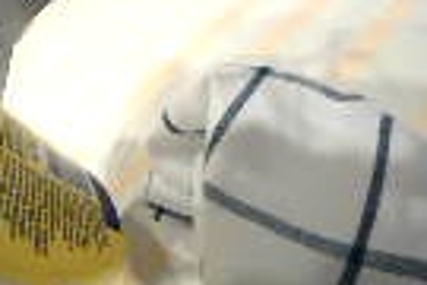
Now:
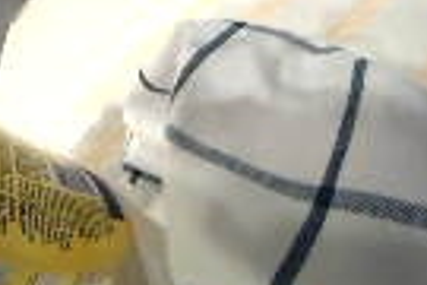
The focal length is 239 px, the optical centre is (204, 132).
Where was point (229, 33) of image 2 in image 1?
[256, 82]
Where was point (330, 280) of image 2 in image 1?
out of view
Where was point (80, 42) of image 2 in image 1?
[90, 68]
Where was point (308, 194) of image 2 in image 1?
[342, 253]
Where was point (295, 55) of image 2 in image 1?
[322, 106]
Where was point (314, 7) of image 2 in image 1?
[325, 34]
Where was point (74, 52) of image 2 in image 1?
[84, 78]
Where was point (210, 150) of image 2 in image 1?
[248, 208]
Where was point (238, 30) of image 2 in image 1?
[265, 78]
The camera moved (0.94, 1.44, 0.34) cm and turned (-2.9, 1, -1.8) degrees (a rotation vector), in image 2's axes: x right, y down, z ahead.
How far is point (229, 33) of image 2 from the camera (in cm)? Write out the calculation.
Match in image 1: (256, 82)
Lens distortion: small
With the camera's turn undone = (256, 82) rotated by (2.9, -1, 1.8) degrees = (254, 71)
Parallax in y = 71 - 33 = 38 px
Pixels from centre = 71 - 132 = -61 px
Depth = (focal length · move down - pixels from centre · move ahead) / parallax = (239 · 1.44 - (-61) · 0.34) / 38 = (344.16 - (-20.74)) / 38 = 364.9 / 38 = 9.6 cm
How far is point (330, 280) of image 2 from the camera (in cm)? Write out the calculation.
Match in image 1: out of view, so can't triangulate
Depth ≈ 3.8 cm
